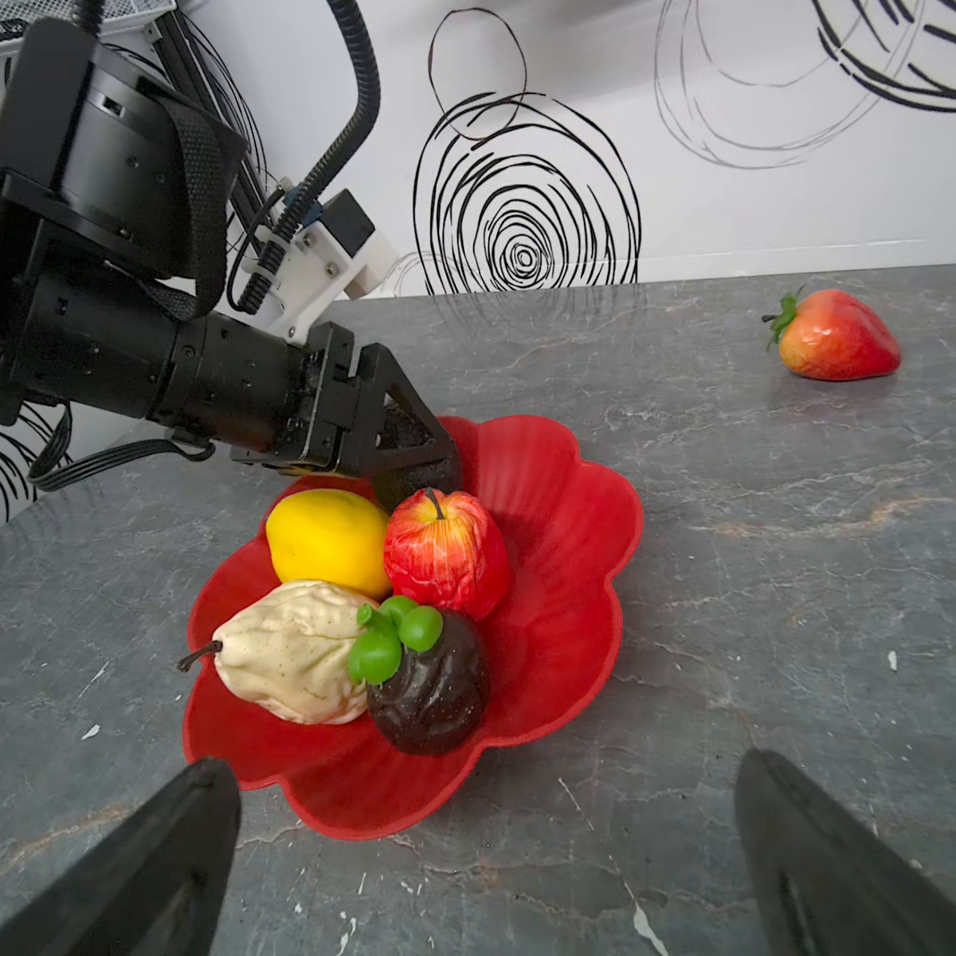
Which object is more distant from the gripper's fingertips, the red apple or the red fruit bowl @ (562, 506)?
red fruit bowl
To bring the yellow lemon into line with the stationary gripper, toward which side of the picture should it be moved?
right
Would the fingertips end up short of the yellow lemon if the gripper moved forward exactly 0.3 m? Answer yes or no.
No
